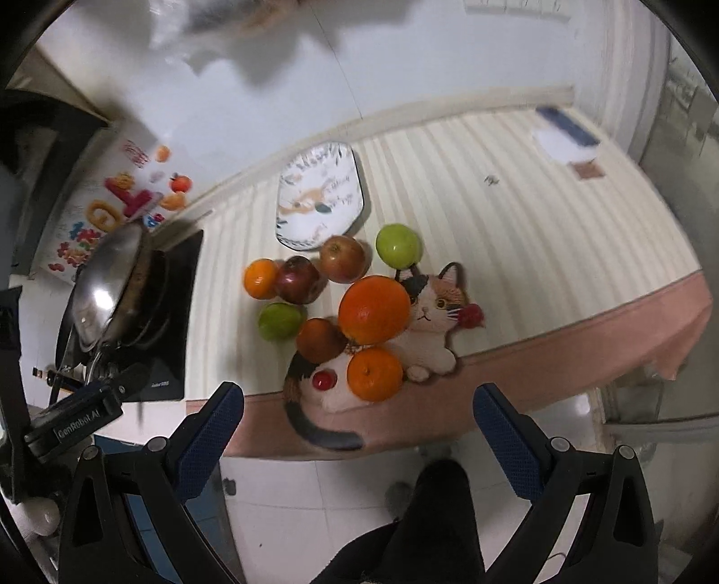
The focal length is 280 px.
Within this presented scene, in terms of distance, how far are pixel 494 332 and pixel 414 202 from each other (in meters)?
0.23

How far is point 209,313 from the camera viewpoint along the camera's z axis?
46.9 centimetres

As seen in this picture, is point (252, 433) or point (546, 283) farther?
point (252, 433)

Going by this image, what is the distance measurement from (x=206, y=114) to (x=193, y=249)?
31.2 centimetres

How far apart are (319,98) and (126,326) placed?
0.58 meters

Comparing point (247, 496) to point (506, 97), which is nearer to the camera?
point (506, 97)

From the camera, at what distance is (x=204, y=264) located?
53.0cm

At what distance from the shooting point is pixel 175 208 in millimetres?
581

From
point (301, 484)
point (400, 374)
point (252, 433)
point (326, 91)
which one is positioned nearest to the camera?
point (400, 374)

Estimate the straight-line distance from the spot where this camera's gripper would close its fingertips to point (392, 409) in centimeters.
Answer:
20.4

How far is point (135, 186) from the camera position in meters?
0.47

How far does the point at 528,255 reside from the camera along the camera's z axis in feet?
1.05

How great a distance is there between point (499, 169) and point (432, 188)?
0.418 ft

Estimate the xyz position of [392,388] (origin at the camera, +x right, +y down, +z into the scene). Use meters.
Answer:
(0.038, 0.090, 0.293)

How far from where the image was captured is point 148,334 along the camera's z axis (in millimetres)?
472

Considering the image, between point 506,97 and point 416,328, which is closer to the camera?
point 416,328

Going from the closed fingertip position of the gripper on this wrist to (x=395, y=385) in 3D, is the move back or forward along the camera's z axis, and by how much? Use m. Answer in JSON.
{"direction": "forward", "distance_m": 0.165}

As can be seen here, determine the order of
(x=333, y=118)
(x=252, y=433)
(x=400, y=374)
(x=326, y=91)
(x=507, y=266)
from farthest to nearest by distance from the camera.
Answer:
(x=333, y=118), (x=326, y=91), (x=252, y=433), (x=507, y=266), (x=400, y=374)

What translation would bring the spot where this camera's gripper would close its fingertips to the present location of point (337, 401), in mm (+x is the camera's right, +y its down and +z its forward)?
(-27, 84, 205)

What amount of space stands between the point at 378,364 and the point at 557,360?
218mm

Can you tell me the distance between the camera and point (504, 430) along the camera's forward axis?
79mm

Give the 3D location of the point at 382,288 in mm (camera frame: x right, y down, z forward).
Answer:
(28, -19, 306)

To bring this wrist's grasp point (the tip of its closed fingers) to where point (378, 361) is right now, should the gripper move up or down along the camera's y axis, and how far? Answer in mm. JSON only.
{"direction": "down", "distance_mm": 24}

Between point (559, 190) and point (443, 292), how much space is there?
279 millimetres

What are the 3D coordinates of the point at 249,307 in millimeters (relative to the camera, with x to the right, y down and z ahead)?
(-180, 3, 440)

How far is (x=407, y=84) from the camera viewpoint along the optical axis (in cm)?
40.8

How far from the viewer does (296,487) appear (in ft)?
3.33
